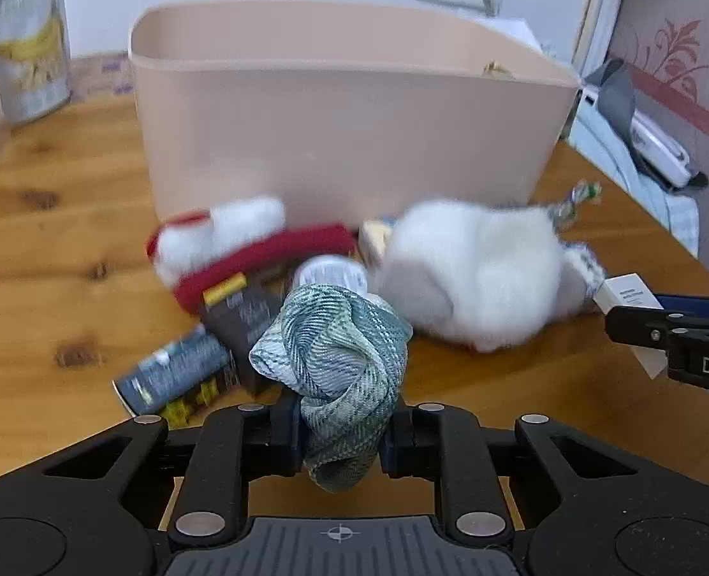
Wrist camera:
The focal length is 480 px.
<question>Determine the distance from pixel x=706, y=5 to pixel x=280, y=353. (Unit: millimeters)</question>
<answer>Around 887mm.</answer>
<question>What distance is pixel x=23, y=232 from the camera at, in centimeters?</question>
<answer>About 26.5cm from the camera.</answer>
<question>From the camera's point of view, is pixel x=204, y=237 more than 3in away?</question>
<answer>Yep.</answer>
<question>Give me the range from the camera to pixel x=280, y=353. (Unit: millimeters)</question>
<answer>The camera is 121mm from pixel x=280, y=353.</answer>
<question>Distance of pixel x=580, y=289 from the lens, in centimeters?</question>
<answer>It's 25.4cm away.</answer>
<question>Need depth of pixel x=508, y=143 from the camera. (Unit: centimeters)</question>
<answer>Roughly 27.8cm from the viewpoint.</answer>
